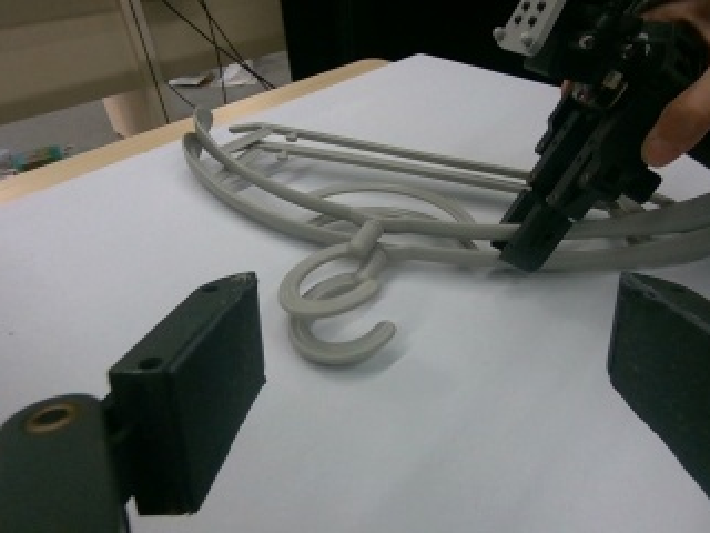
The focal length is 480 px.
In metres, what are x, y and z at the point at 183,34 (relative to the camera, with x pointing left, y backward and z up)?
(0.504, -1.465, 0.686)

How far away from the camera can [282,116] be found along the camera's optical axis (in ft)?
1.659

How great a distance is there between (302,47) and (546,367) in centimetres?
134.2

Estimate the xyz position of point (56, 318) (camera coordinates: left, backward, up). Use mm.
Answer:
(174, -297, -31)

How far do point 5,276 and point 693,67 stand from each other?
417mm

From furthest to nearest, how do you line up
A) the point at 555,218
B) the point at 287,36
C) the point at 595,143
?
the point at 287,36
the point at 555,218
the point at 595,143

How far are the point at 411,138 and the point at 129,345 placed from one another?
0.298 metres

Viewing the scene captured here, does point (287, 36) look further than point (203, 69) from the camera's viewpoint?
No

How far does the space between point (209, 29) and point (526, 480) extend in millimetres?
1589

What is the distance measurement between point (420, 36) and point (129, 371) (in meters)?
1.291

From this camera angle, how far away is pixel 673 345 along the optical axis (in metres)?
0.078

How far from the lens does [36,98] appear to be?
1351mm

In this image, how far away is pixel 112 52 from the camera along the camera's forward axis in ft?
4.574

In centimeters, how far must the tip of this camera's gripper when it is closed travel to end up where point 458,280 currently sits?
19.1

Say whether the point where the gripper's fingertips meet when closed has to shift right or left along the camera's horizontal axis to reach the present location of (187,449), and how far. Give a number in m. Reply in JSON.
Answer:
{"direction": "left", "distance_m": 0.044}

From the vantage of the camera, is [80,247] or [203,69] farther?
[203,69]

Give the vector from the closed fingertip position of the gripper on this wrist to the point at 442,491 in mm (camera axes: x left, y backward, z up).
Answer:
(-17, -86, -87)

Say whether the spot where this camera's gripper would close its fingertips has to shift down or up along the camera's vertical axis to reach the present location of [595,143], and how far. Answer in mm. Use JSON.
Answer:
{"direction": "up", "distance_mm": 70}

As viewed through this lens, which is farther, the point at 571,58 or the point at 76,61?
the point at 76,61

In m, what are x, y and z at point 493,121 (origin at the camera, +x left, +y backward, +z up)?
(-0.140, -0.473, 0.146)

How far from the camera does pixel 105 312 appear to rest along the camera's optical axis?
0.978 feet

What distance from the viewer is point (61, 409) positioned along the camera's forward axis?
0.068 metres

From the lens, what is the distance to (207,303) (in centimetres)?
8.7

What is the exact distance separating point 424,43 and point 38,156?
1.313 meters

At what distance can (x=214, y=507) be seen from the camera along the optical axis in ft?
0.663

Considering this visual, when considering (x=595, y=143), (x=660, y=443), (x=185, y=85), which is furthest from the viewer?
(x=185, y=85)

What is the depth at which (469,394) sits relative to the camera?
0.234 metres
